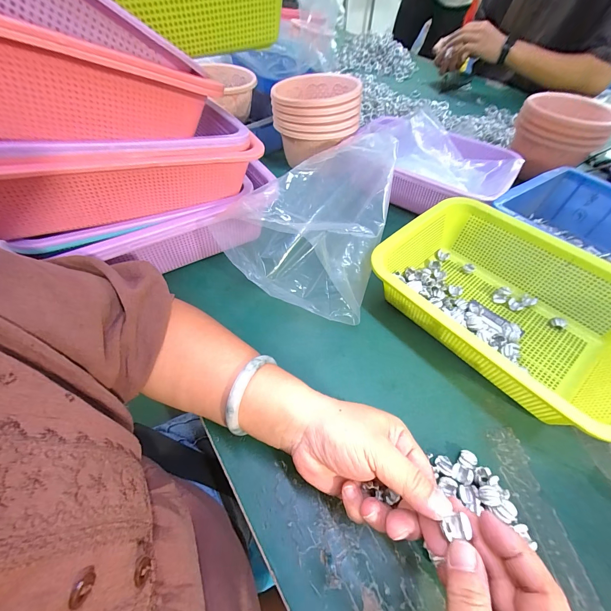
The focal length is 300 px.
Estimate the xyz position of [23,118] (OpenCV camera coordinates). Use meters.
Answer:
(-0.209, -0.138, 0.218)

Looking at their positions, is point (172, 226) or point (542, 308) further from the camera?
point (542, 308)

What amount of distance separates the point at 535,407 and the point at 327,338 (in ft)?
0.710

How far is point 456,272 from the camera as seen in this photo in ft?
1.340

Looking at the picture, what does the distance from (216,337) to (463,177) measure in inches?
19.63

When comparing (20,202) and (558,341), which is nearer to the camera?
(20,202)

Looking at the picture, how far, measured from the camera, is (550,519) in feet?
0.807

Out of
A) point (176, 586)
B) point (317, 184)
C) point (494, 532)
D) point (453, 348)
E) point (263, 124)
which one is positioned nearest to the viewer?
point (494, 532)

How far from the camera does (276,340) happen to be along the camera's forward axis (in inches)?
13.80

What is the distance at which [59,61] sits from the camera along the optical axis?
0.201 m

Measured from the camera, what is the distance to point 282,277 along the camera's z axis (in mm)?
395

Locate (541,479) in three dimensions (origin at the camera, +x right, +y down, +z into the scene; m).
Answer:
(0.212, 0.156, 0.265)

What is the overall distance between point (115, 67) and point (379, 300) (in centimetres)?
33.3

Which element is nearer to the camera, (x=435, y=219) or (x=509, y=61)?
(x=435, y=219)

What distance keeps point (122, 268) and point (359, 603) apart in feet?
1.092

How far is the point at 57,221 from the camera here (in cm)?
28.2

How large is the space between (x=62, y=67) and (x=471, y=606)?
0.411m

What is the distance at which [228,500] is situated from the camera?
370 mm

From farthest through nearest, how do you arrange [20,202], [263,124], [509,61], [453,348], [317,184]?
1. [509,61]
2. [263,124]
3. [317,184]
4. [453,348]
5. [20,202]

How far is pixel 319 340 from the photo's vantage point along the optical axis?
0.348m

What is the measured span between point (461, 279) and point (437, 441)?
8.75 inches

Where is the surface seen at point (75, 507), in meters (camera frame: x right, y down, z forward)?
(-0.112, 0.099, 0.144)

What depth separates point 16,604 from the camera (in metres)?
0.117
